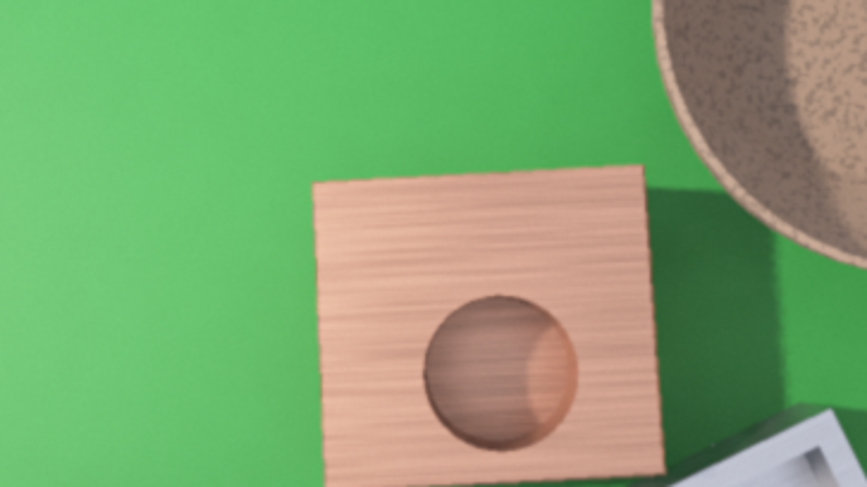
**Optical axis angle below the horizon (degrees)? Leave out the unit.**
86

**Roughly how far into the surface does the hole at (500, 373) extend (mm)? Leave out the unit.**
26

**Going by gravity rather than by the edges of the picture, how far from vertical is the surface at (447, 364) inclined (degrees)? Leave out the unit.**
90

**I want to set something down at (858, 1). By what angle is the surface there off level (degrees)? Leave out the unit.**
0

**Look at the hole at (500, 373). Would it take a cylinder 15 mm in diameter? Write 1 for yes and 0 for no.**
1

